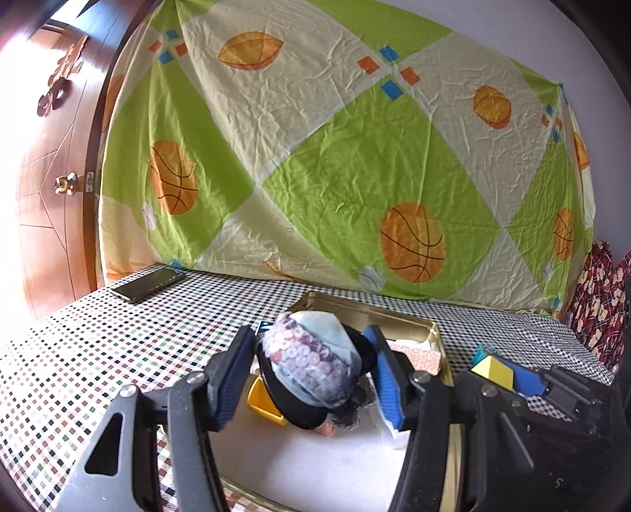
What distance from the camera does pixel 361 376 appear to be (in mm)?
93

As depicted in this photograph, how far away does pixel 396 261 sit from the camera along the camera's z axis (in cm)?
45.9

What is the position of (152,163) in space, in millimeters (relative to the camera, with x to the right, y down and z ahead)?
(-343, -232, 410)

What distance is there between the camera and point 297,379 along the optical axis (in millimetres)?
85

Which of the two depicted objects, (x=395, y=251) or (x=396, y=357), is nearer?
(x=396, y=357)

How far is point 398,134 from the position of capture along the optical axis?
38.6 cm

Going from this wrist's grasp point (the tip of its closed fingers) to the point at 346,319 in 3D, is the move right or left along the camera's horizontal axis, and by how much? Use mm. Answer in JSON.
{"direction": "right", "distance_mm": 57}

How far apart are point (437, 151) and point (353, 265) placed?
0.299 metres

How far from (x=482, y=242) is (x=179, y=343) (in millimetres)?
598

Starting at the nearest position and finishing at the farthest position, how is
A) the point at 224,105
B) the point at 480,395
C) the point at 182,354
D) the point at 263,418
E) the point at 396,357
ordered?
the point at 480,395
the point at 396,357
the point at 263,418
the point at 182,354
the point at 224,105

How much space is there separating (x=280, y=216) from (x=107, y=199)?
43.6 centimetres

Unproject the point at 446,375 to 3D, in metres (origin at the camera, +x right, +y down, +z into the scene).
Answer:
(0.139, 0.107, 0.197)

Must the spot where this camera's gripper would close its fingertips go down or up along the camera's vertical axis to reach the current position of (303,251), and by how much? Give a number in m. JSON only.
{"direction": "up", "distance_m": 0.071}

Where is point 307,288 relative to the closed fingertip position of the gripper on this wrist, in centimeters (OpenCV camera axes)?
(-0.1, 0.4, 36.8)

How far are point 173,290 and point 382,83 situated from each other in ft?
1.872

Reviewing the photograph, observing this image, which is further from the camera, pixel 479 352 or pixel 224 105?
pixel 224 105

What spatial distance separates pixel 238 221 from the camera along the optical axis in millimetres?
465

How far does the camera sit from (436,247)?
0.445 metres

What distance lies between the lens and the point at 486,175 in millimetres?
393

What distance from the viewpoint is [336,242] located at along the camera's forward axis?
0.466m

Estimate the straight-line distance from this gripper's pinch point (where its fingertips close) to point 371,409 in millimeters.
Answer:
132

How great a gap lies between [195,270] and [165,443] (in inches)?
16.77

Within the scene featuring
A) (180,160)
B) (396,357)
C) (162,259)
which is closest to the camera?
(396,357)

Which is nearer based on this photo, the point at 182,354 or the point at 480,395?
the point at 480,395

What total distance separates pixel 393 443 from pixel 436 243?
0.398m

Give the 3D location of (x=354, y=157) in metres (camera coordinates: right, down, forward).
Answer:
(0.085, -0.204, 0.403)

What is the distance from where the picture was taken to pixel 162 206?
0.437m
